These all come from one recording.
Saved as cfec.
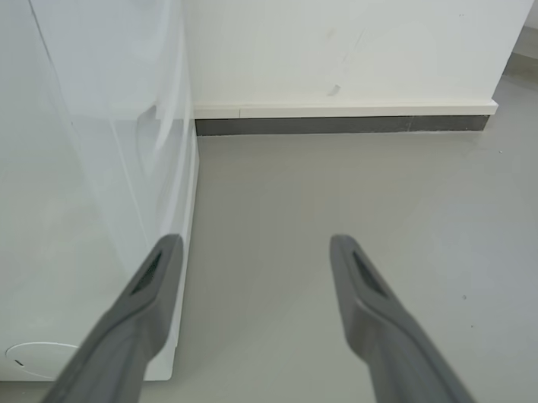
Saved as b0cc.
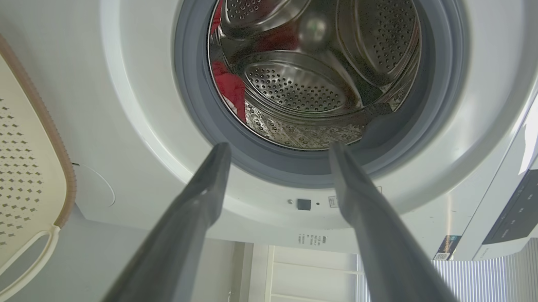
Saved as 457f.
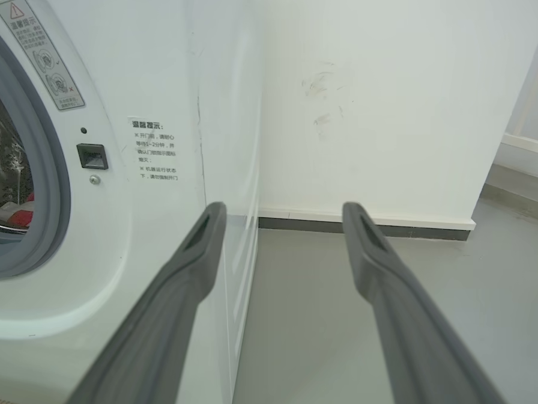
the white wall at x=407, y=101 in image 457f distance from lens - 0.766 metres
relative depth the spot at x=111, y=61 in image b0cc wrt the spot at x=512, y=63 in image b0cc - 0.079 metres
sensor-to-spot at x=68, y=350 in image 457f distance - 0.377 metres
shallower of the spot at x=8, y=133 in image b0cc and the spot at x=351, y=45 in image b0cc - the spot at x=8, y=133 in image b0cc
